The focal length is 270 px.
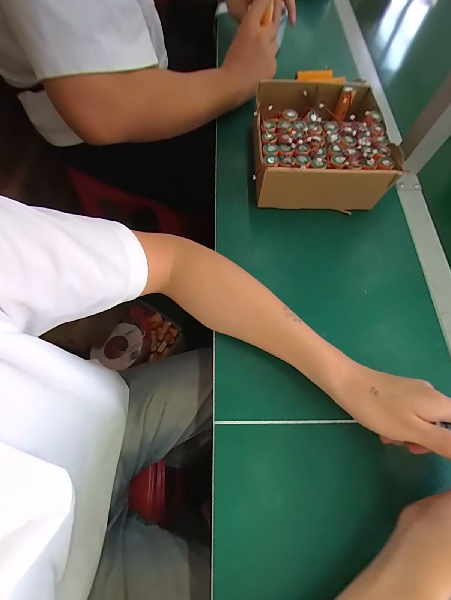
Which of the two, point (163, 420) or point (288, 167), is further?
point (163, 420)

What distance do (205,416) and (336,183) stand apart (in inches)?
16.34

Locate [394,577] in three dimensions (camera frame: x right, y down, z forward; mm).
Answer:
(137, 226, 216)

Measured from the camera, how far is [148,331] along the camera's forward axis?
2.915ft

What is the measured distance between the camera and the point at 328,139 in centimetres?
36.1

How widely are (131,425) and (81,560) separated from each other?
162 mm

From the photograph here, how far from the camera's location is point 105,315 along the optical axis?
944mm

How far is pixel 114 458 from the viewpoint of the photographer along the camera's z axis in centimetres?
39.8

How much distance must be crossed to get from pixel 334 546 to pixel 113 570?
0.999ft

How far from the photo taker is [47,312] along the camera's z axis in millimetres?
226

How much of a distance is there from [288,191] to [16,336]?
0.353m

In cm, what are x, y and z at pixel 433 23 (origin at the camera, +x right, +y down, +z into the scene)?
(99.0, -132.0, 127.0)

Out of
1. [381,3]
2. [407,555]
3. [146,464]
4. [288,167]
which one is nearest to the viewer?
[407,555]

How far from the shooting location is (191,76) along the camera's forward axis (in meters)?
0.393

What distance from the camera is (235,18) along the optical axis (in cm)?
48.7

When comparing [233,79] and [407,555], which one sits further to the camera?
[233,79]

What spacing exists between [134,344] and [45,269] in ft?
2.143

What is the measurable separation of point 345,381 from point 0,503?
0.319m

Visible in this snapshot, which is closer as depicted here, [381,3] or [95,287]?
[95,287]

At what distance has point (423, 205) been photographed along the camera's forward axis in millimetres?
417

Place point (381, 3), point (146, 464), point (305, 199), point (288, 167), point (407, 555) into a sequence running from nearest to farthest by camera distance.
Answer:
1. point (407, 555)
2. point (288, 167)
3. point (305, 199)
4. point (146, 464)
5. point (381, 3)

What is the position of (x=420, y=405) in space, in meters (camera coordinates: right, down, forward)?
(0.175, 0.095, 0.239)

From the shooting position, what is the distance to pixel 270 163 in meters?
0.342
